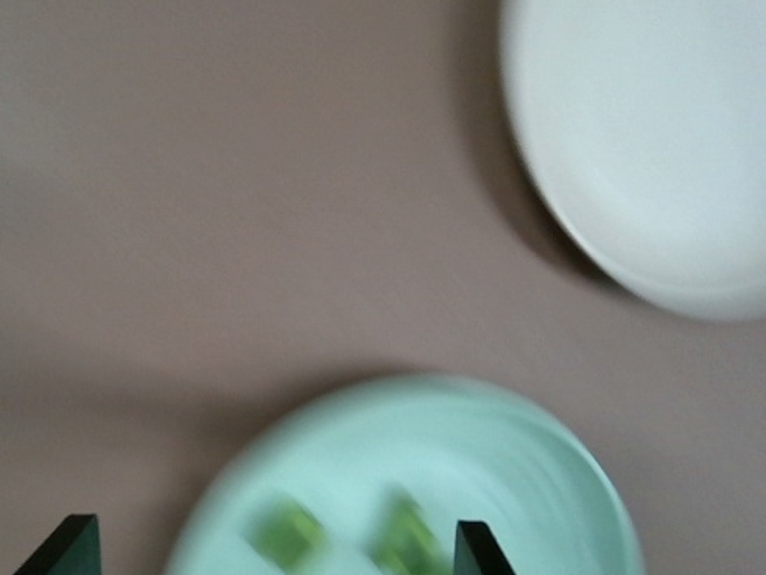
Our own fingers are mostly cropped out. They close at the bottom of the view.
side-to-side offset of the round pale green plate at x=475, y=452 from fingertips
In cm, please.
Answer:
Right by 7.7cm.
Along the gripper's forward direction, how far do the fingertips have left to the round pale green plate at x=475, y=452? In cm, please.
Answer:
Approximately 8.8cm.
